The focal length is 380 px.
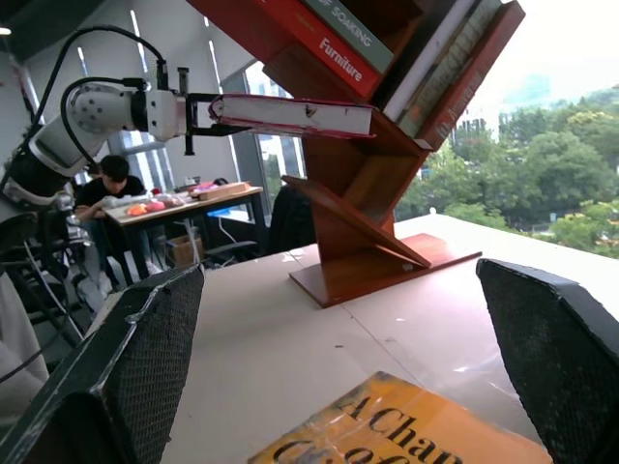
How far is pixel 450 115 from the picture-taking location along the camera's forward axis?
47.0cm

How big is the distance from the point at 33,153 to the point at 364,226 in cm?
40.5

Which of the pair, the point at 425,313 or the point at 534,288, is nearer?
the point at 534,288

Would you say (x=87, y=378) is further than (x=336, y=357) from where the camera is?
No

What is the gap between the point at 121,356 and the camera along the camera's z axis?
6.2cm

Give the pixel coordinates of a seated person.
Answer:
(111,184)

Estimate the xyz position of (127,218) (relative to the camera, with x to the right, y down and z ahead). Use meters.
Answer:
(-0.531, -0.047, 1.151)

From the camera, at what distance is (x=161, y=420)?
0.234ft

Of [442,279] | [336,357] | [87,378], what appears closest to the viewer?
[87,378]

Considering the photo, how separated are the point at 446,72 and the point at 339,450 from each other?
0.436m

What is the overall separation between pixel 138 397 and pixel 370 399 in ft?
0.829

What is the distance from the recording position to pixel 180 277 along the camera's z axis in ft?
0.282

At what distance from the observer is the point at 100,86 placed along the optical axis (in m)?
0.410

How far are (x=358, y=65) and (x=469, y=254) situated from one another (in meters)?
0.310

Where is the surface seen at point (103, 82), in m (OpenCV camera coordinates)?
(-0.219, -0.167, 0.417)

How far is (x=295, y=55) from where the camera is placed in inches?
17.27

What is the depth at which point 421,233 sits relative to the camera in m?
0.689

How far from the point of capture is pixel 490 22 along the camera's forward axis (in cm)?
46.1
